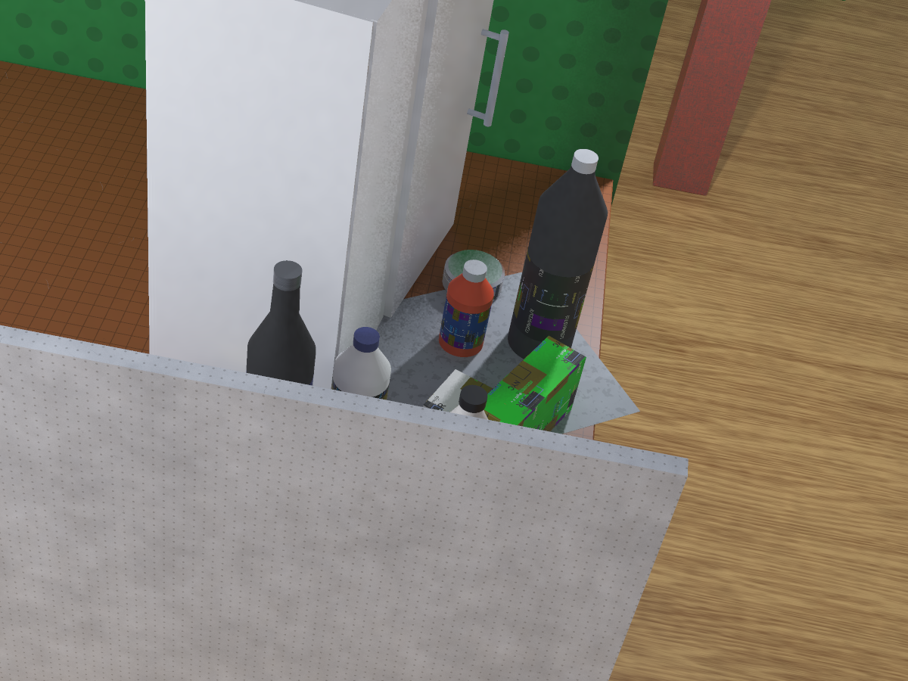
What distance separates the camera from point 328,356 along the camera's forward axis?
5.386 ft

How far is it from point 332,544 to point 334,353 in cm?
42.7

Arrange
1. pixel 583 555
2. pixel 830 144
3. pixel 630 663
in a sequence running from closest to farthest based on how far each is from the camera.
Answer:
pixel 583 555
pixel 630 663
pixel 830 144

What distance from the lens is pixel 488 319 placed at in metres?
1.811

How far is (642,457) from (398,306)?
31.15 inches

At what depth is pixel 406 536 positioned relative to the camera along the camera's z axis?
122.5 centimetres

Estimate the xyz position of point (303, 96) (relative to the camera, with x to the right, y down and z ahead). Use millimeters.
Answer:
(-156, -252, 1412)

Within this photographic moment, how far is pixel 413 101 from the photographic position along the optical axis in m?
1.625

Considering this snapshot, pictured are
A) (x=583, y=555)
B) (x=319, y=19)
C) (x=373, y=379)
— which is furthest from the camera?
(x=373, y=379)

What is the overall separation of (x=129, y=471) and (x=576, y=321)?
0.760 meters

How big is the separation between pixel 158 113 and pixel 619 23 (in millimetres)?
803

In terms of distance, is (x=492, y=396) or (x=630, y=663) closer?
(x=492, y=396)

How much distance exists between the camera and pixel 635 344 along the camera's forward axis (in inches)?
111.33

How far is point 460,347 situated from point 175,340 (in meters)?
0.372

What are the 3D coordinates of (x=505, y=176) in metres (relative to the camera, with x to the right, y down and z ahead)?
(0.081, -0.256, 2.141)

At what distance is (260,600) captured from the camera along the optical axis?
4.319 ft

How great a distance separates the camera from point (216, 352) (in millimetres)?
1693

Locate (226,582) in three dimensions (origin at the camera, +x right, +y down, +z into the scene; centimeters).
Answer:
(-21.6, 23.0, 130.4)

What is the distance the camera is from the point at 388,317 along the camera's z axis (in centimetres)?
186.4

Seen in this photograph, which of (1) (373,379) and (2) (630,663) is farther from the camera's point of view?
(2) (630,663)

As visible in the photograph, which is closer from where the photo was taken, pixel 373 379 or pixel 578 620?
pixel 578 620

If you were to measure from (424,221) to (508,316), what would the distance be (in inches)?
7.06

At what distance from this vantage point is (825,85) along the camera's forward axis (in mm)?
3708
